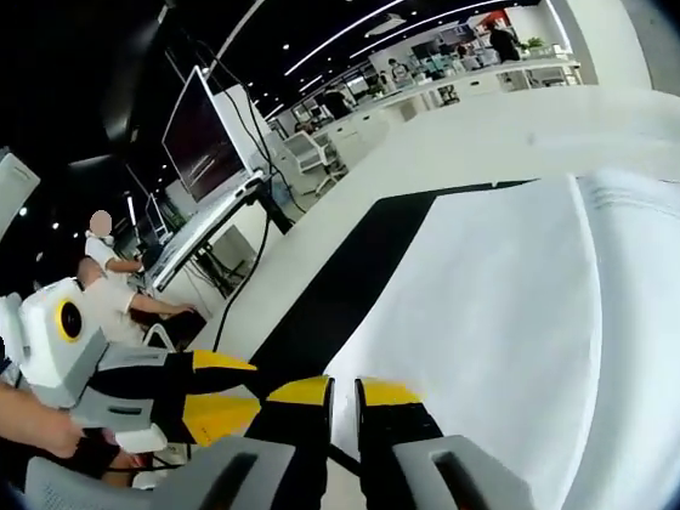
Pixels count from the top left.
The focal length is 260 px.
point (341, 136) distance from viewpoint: 2.570 m
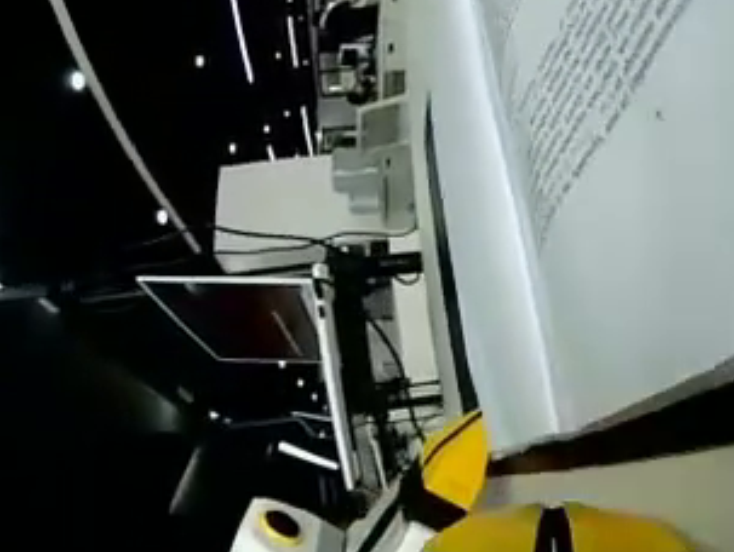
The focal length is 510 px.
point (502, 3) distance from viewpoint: 0.128 m
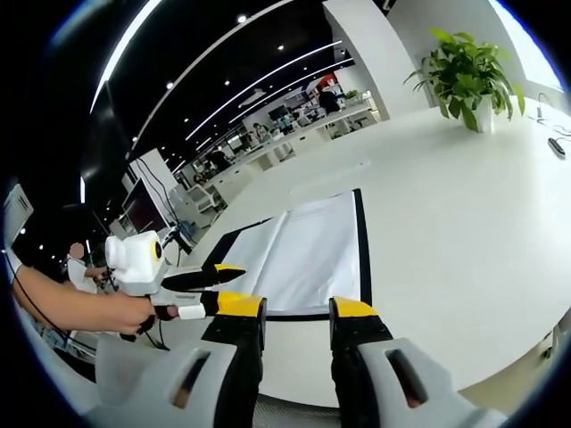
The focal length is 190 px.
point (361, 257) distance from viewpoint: 0.267 m
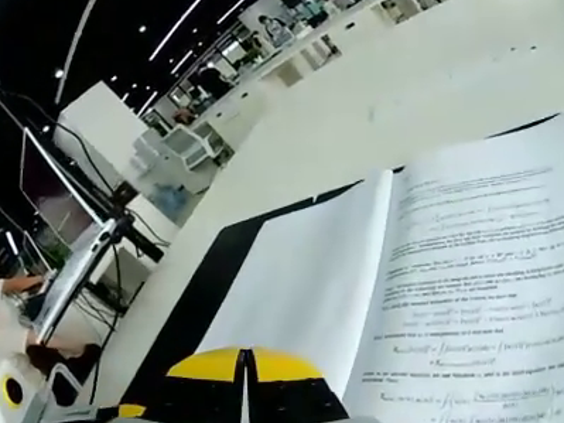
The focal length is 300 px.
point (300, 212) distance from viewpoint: 0.341 m
